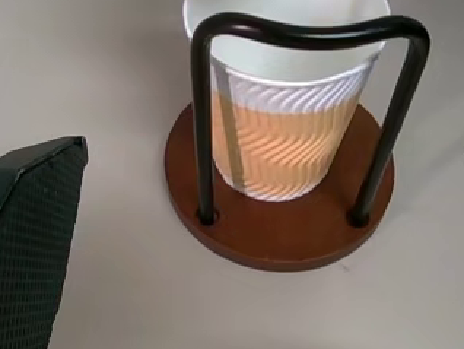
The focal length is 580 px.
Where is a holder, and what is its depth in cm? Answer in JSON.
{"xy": [308, 232], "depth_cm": 23.9}
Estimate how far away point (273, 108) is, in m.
0.190
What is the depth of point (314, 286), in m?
0.233
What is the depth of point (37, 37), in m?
0.324
